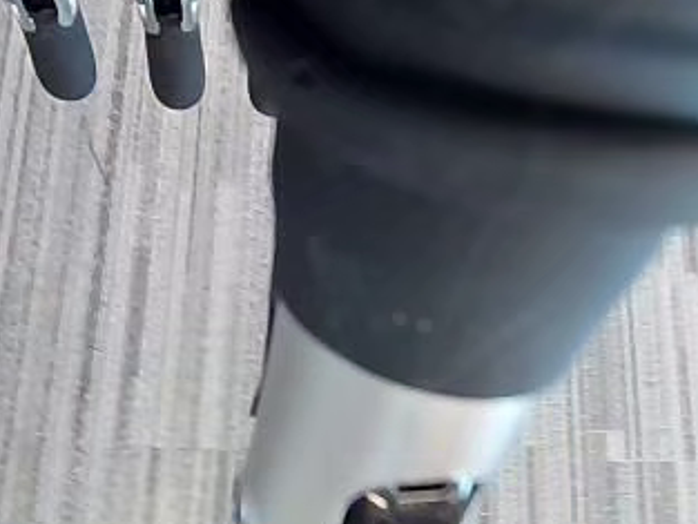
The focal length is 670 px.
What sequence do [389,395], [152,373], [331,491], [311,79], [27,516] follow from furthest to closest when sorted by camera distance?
[152,373] → [27,516] → [331,491] → [389,395] → [311,79]

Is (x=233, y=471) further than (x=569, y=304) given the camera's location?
Yes

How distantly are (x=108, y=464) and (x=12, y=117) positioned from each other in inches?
12.24

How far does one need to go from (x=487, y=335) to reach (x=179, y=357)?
0.560 meters

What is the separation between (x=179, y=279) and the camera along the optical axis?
61.2 cm

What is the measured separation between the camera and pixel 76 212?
56.8 cm

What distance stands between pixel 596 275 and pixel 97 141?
582mm

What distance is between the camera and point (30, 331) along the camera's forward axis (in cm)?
53.8

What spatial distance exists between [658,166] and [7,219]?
57.1 centimetres

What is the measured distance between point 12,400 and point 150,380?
0.116m

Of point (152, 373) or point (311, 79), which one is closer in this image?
point (311, 79)

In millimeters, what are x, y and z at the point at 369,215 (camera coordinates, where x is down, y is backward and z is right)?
(-5, -69, 2)

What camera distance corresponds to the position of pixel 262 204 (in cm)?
66.9

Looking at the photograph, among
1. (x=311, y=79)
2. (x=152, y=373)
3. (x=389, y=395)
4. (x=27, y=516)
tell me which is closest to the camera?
(x=311, y=79)

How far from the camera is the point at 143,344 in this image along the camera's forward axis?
0.587 m

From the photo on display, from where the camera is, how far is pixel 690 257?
107.4cm

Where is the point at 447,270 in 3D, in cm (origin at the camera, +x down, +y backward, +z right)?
(0.1, -7.1, 1.0)

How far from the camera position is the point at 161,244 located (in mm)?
606

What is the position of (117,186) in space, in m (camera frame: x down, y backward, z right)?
(-0.069, -0.590, -0.212)

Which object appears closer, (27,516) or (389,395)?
(389,395)

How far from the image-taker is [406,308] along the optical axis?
7.6 centimetres

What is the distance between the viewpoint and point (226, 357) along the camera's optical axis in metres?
0.628

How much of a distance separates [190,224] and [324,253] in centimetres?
57.0
